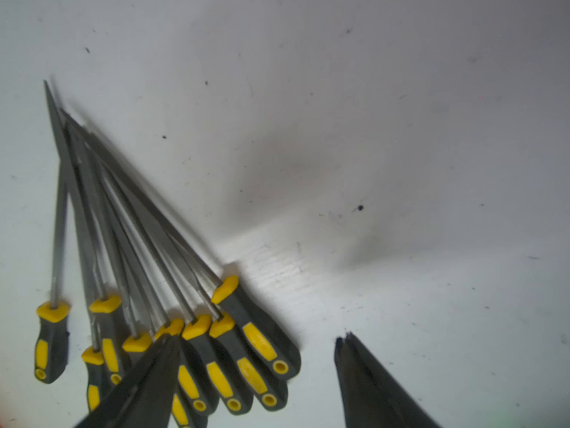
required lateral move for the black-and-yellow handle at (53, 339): Left
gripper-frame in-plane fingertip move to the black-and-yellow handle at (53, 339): 13.4 centimetres left and 5.8 centimetres down
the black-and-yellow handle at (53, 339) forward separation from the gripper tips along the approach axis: 4.6 centimetres
